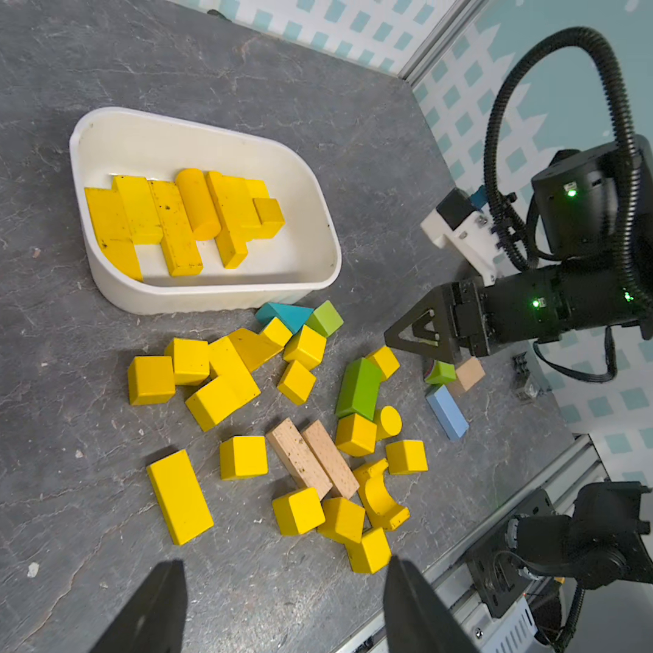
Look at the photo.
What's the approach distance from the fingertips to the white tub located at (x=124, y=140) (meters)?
roughly 0.34 meters
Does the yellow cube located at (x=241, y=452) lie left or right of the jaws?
left
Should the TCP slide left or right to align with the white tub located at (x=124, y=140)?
left
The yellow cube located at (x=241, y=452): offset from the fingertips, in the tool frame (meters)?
left 0.03 meters, then down 0.13 meters, then forward 0.20 meters
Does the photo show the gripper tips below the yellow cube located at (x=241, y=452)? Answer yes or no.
yes
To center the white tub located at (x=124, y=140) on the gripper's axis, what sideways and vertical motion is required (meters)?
left 0.14 meters, then up 0.08 meters
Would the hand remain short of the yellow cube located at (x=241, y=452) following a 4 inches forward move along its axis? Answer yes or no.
yes
